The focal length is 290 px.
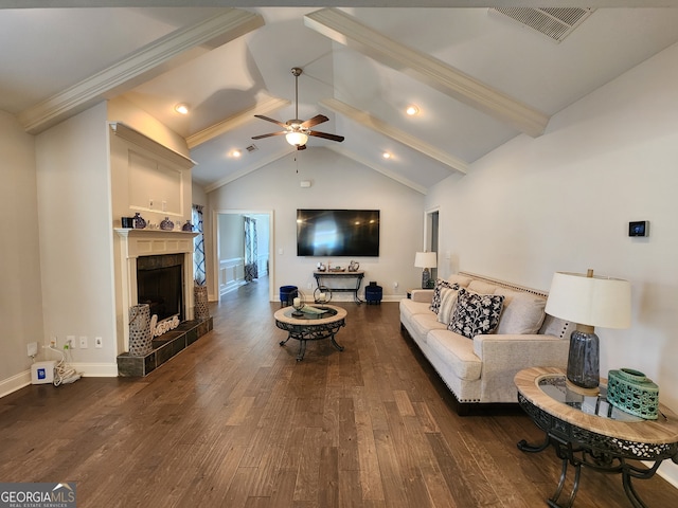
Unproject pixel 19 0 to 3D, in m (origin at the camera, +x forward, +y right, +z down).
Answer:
(1.27, -1.37, -1.09)

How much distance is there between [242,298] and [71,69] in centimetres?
527

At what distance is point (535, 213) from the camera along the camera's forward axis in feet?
9.58

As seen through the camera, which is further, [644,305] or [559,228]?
[559,228]

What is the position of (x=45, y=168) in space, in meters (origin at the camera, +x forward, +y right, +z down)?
(2.95, -2.94, -0.85)

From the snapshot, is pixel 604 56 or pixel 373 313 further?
pixel 373 313

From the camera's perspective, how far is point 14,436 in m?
2.10

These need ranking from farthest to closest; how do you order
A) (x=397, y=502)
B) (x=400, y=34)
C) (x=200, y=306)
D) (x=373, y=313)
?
(x=373, y=313) → (x=200, y=306) → (x=400, y=34) → (x=397, y=502)

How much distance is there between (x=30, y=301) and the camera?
9.45 feet

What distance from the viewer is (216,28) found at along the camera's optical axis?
104 inches

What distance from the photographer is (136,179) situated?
3369 mm

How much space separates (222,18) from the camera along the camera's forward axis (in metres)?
2.62

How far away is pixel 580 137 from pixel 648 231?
975mm

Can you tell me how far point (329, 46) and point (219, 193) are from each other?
4.52 meters

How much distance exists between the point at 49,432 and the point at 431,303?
156 inches

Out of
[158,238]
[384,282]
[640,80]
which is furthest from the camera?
[384,282]

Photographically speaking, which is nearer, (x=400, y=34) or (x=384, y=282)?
(x=400, y=34)

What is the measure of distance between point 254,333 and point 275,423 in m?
2.35

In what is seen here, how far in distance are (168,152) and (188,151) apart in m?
0.69

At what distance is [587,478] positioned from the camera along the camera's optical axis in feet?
5.79

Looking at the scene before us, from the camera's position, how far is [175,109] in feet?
12.1

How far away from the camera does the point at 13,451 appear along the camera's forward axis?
1.95 metres

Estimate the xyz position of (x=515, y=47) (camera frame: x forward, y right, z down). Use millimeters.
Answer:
(2215, 1325, -1555)
